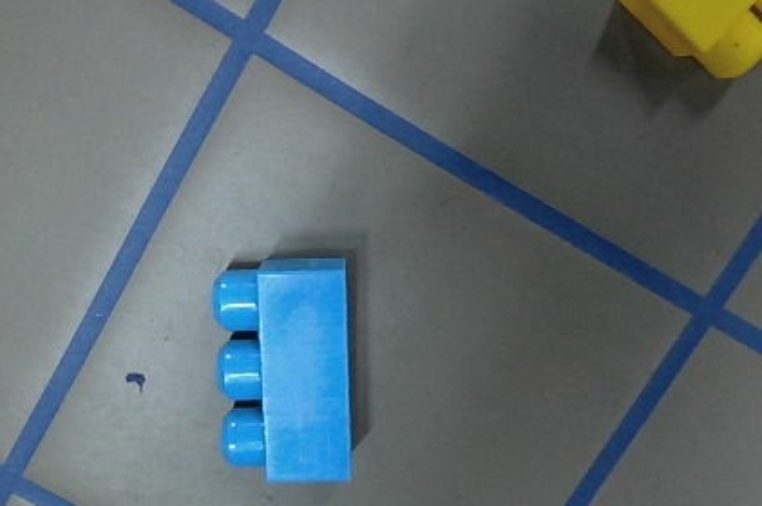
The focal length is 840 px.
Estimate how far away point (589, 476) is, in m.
0.40
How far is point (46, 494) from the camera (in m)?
0.40
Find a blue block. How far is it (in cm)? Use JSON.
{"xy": [286, 365], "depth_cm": 35.6}
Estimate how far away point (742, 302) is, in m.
0.38
